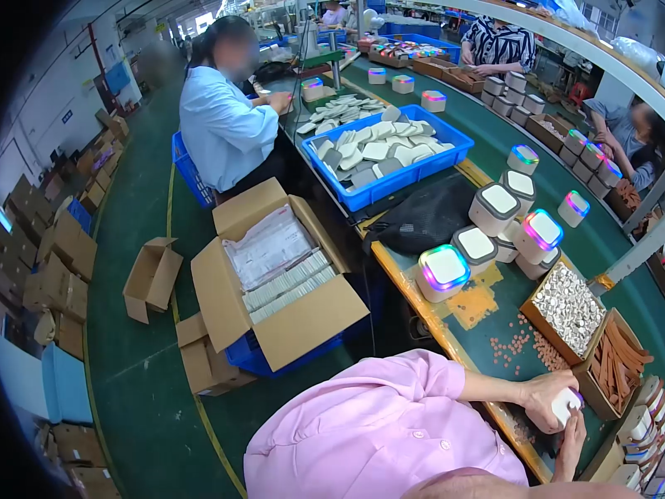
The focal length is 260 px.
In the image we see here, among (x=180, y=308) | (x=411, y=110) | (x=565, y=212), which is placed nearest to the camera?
(x=565, y=212)

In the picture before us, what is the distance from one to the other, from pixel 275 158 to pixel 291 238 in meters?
0.416

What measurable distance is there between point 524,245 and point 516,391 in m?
0.288

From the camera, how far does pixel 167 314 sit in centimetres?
129.1

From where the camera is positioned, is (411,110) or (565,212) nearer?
(565,212)

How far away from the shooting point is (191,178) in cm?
123.2

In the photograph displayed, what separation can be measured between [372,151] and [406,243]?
0.920 ft

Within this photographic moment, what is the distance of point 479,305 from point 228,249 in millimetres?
828

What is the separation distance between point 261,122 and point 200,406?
127.4cm

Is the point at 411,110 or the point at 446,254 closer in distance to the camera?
the point at 446,254

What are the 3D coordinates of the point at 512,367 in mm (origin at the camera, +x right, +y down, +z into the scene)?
(343, 236, 367)

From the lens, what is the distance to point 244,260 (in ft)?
2.944

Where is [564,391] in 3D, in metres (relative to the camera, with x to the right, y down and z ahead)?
(0.374, 0.244, 0.239)

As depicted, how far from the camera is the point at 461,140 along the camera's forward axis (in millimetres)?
637

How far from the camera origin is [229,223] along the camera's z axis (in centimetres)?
85.9

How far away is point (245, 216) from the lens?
878 millimetres

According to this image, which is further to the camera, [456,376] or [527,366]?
[527,366]

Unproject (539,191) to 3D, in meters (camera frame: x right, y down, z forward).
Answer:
(0.645, -0.192, 0.596)

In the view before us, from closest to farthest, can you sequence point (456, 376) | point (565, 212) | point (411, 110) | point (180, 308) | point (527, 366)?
point (456, 376)
point (527, 366)
point (565, 212)
point (411, 110)
point (180, 308)

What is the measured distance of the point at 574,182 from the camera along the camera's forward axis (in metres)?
0.577

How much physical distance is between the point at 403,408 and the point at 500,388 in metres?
0.228

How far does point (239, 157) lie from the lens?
2.994 ft

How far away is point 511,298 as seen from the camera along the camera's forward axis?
441 mm
